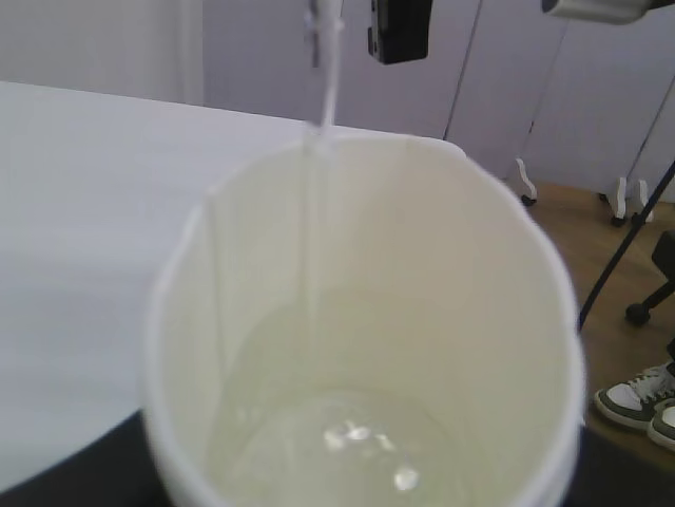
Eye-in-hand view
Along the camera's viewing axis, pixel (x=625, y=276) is 1.41 metres out.
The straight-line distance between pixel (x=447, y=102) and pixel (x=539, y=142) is 0.34 metres.
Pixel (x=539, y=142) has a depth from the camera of 1.56 metres.
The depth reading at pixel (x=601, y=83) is 1.48 metres.
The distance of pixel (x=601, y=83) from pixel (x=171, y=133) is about 1.41 metres.
